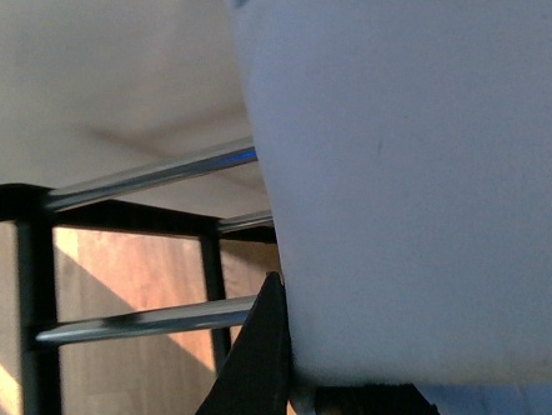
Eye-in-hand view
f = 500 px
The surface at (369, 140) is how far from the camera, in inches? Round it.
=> 3 inches
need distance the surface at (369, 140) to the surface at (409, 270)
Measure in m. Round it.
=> 0.02 meters
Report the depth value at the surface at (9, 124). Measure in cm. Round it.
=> 24 centimeters
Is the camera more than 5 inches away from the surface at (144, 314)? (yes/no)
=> yes
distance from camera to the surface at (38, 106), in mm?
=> 225 millimeters
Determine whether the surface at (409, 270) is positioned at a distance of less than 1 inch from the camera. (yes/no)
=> no
